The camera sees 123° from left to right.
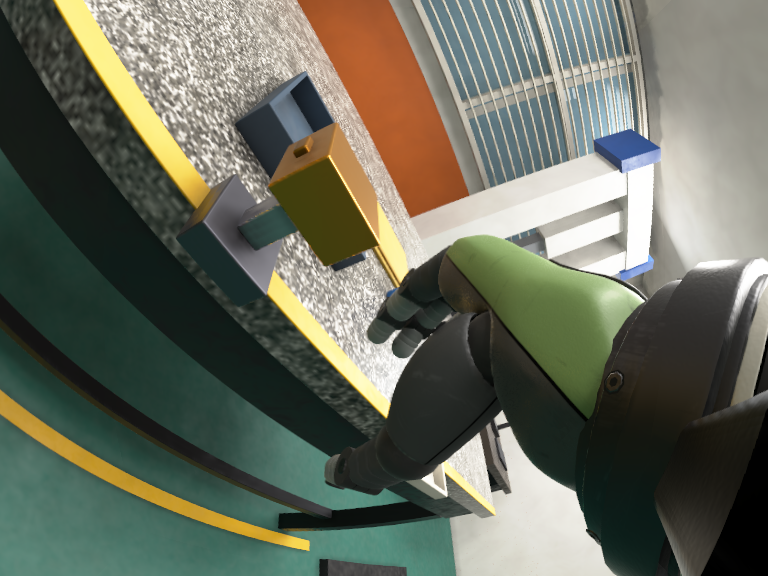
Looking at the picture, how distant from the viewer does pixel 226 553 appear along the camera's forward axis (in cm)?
90.4

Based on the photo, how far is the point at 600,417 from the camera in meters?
0.046

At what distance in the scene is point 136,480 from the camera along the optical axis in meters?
0.740

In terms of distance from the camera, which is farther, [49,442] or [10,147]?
[49,442]

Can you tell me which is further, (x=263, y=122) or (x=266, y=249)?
(x=263, y=122)

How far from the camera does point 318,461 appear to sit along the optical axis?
1.674 m

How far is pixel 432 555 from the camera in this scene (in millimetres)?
2538

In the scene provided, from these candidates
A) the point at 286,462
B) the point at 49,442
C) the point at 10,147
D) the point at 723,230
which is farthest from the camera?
the point at 723,230

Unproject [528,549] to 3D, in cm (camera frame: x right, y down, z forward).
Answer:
(148.5, 268.8, 278.4)

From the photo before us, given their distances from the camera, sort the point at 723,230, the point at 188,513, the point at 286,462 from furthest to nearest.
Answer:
the point at 723,230, the point at 286,462, the point at 188,513

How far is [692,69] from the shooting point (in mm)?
1683

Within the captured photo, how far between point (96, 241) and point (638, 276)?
17.895 ft

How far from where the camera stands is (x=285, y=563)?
1.120 m

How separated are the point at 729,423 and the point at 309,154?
0.207 metres

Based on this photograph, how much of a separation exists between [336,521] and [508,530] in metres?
2.942

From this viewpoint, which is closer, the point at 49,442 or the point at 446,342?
the point at 446,342

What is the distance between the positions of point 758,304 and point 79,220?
0.403 m

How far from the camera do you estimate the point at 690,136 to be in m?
2.121

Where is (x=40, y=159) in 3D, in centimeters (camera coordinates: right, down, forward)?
(-30.3, -11.3, 19.7)

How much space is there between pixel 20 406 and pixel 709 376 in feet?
3.444

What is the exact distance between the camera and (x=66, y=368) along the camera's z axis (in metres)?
0.501

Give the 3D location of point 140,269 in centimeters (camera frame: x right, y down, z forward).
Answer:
(-23.3, -1.8, 28.8)

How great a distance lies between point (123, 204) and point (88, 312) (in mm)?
868
